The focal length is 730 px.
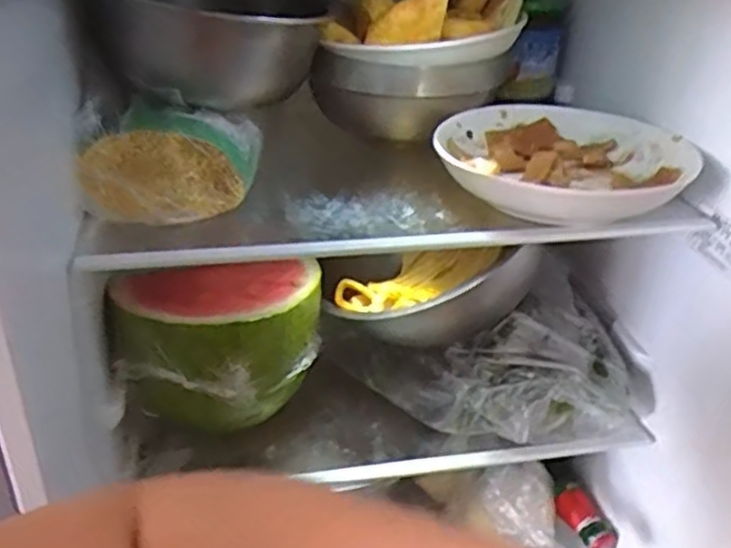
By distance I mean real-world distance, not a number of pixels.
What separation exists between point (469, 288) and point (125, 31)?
29.5 cm

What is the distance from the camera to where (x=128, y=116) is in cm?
48.6

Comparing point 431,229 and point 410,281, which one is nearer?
point 431,229

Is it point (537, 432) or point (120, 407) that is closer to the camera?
point (120, 407)

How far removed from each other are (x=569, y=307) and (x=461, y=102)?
203 millimetres

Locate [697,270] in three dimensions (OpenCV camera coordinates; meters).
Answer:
(0.246, -0.002, 0.540)

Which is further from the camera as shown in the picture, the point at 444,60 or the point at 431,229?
the point at 444,60

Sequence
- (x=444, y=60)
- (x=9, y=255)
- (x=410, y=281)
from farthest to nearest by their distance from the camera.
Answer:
(x=410, y=281) > (x=444, y=60) > (x=9, y=255)

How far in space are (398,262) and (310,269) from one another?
0.124m

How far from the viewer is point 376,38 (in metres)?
0.541

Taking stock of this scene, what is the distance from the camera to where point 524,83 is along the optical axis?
0.661 meters

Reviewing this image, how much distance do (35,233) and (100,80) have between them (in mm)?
125

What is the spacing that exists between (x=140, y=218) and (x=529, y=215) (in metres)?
0.260

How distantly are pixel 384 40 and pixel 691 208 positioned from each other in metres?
0.253

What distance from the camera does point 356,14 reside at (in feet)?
1.891

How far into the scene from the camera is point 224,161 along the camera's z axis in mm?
483

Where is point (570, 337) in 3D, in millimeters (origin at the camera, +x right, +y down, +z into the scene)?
(174, 54, 619)

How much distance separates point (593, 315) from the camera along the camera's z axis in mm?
645

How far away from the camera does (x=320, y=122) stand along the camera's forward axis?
64.4 cm

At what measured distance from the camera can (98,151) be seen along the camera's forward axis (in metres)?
0.472

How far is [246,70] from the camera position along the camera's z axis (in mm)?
502

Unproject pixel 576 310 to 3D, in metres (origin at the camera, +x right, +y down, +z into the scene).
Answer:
(0.185, 0.032, 0.639)

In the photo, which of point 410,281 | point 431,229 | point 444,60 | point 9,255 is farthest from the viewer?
point 410,281
